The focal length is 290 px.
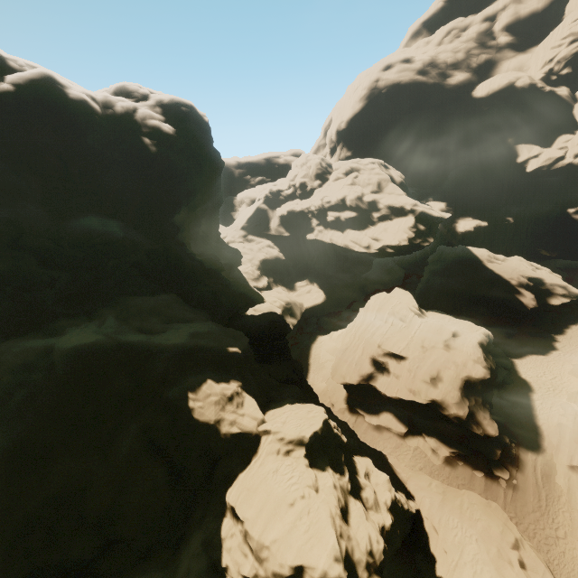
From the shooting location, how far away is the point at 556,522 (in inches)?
814

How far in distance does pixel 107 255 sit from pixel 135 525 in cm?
1847

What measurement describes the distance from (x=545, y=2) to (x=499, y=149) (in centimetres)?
3965

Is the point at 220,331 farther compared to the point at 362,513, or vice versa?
the point at 220,331

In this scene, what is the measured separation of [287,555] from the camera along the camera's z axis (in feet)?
38.1

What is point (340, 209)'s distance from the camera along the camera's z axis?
5084cm

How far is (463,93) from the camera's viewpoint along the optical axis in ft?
250

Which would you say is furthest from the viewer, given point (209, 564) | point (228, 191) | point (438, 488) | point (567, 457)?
point (228, 191)

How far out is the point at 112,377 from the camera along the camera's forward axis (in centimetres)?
1744

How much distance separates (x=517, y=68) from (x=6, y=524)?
113m

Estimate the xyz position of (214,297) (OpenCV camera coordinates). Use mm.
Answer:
(-7525, 867, 29188)

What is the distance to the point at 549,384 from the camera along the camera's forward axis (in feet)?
99.6

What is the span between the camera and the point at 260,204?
200 ft

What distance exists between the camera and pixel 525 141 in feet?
221

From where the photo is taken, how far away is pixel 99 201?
25812mm

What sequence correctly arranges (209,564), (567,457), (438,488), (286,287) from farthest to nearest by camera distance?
(286,287)
(567,457)
(438,488)
(209,564)

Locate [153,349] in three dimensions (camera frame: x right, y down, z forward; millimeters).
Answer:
(-8760, 3955, 18750)

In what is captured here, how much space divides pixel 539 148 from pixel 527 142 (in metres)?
3.76

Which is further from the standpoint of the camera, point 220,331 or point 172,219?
point 172,219

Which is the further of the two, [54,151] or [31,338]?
[54,151]

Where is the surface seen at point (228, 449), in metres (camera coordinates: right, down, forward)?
(-3.35, 8.94, 16.12)

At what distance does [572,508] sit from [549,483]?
179 centimetres

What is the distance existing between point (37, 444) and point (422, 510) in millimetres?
22308
